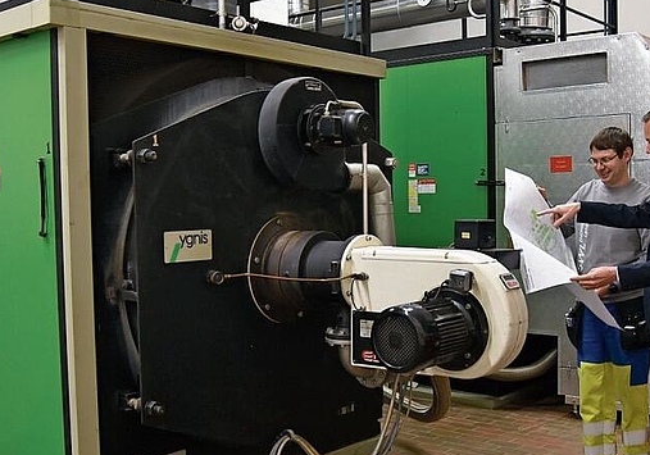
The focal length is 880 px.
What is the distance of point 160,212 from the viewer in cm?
290

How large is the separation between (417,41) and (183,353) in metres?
6.89

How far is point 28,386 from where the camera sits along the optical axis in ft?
10.2

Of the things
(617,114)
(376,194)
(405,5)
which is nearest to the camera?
(376,194)

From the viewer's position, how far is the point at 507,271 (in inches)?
106

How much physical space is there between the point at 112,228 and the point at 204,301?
0.40 m

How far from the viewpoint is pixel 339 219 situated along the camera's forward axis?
354cm

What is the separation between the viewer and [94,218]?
3002 millimetres

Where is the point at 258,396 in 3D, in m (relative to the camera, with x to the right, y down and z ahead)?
(-0.24, 0.62, 3.19)

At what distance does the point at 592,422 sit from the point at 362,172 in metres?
1.54

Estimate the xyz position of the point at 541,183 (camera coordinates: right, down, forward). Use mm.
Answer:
(1267, -255, 5129)

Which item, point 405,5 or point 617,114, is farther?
point 405,5

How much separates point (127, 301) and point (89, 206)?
36 centimetres

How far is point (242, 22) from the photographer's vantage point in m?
3.41

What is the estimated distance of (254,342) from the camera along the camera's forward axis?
320 cm

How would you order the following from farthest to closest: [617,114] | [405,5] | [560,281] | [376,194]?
[405,5] → [617,114] → [376,194] → [560,281]

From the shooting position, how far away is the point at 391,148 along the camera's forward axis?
18.7 feet

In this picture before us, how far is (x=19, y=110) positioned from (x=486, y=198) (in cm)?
305

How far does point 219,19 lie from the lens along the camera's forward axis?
133 inches

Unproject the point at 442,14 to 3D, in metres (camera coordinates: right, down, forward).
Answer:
(0.96, -1.73, 7.17)

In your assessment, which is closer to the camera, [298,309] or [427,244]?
[298,309]

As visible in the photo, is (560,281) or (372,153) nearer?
(560,281)

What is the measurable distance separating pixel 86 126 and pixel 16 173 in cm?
38
